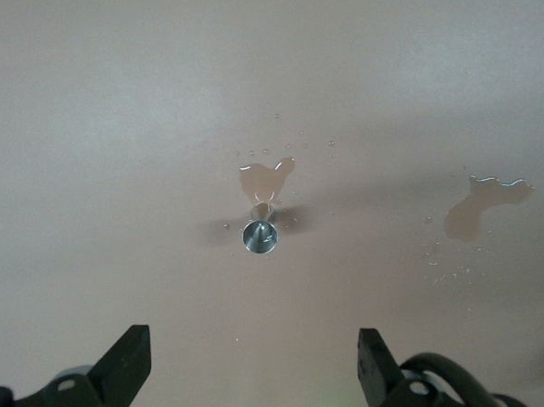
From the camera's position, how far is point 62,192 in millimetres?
590

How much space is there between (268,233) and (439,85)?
34.6 cm

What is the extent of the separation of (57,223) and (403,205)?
23.00 inches

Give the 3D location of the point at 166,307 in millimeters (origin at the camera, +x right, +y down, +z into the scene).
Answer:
(-190, 189, 635)

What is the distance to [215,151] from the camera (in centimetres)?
56.8

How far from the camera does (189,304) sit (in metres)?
0.633

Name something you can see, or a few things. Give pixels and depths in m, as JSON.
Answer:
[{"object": "jigger", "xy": [261, 237], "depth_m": 0.482}]

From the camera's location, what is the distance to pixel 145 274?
621mm

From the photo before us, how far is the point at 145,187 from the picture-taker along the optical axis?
585 millimetres

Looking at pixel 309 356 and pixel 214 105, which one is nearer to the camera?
pixel 214 105

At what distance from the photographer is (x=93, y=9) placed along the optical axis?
20.68 inches

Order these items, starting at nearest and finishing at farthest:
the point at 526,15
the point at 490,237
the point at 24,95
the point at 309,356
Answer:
1. the point at 526,15
2. the point at 24,95
3. the point at 490,237
4. the point at 309,356

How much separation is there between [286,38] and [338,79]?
9.8cm

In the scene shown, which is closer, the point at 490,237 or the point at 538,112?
the point at 538,112

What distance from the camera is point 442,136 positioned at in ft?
1.821

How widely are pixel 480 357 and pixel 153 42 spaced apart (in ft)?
2.570

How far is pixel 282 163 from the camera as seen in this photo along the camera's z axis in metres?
0.570

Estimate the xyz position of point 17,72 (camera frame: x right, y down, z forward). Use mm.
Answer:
(-389, -200, 548)
